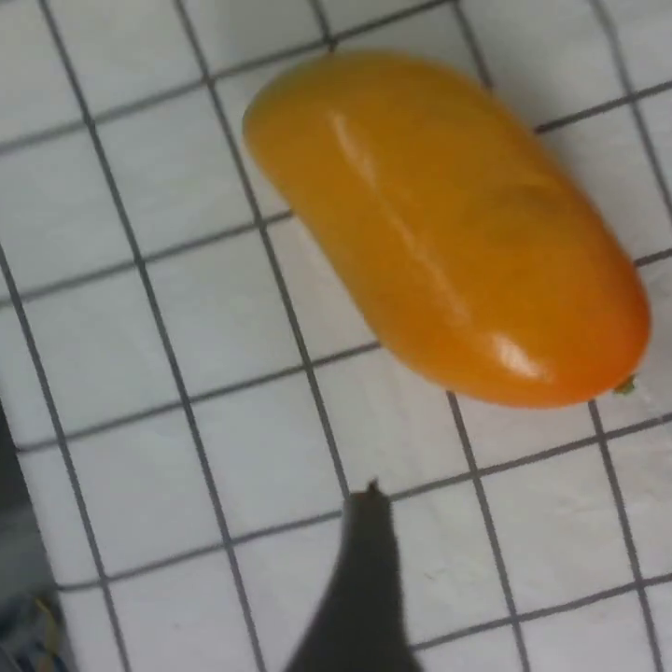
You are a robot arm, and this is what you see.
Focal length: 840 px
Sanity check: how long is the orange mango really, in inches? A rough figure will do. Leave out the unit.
5
